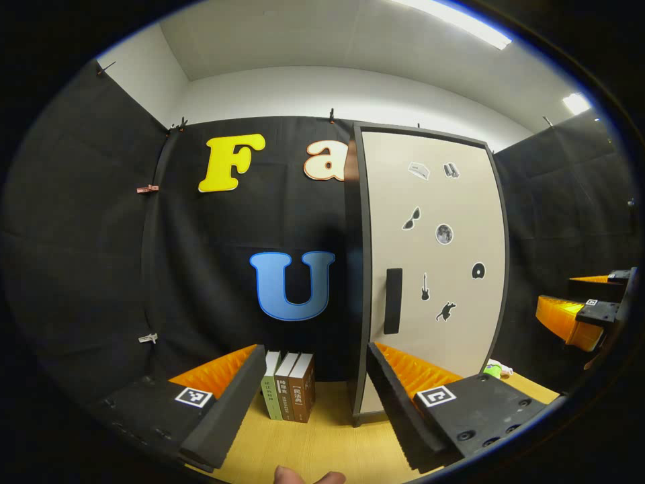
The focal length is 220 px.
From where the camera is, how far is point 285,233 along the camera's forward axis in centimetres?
84.3

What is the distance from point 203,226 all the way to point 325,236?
50.0 centimetres

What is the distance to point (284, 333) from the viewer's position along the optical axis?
801 millimetres

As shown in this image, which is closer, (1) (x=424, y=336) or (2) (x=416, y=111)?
(1) (x=424, y=336)

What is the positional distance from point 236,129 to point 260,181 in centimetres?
36.1

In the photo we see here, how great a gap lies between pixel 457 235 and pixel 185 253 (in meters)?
0.90

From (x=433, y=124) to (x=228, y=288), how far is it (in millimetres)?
1439

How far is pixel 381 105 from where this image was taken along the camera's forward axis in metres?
0.96

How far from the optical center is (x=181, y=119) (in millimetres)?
803

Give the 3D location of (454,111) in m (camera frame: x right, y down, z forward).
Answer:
(0.887, -0.982, 0.968)

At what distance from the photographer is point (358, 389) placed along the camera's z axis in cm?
40.1

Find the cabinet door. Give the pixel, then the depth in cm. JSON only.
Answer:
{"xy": [434, 269], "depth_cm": 39.4}

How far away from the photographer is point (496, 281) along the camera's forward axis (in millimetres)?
380

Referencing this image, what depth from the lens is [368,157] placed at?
1.396ft

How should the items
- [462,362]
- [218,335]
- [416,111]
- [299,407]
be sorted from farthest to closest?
[416,111], [218,335], [299,407], [462,362]

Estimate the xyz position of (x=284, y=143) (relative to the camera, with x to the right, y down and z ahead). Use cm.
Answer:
(-17.0, -51.2, 87.8)

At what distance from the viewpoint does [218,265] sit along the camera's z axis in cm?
78.0

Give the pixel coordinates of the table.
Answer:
(317,444)

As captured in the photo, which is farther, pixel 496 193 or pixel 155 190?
pixel 155 190
